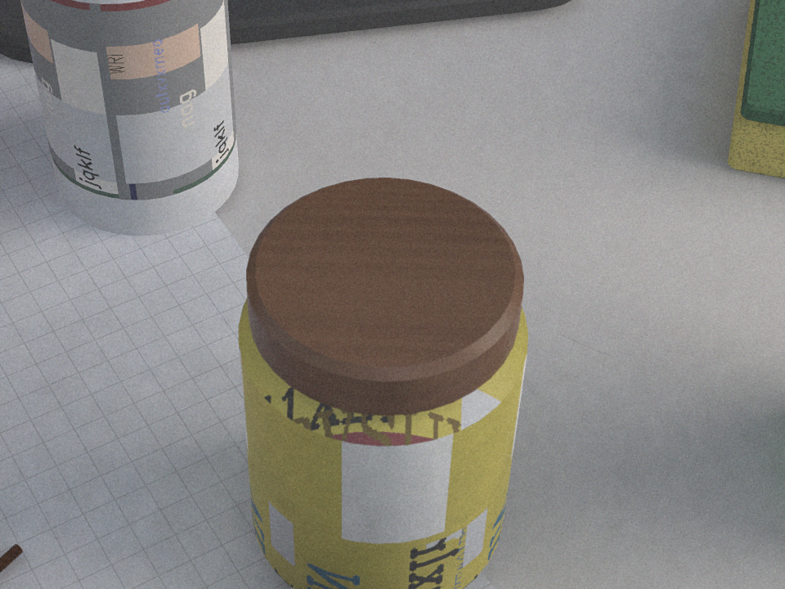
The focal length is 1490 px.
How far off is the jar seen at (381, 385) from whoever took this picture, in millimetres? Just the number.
295
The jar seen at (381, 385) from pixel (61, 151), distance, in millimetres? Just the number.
179
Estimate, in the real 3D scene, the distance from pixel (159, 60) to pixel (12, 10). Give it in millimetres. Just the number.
126
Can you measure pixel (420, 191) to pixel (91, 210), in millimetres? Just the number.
151
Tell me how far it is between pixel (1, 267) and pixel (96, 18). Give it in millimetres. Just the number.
89
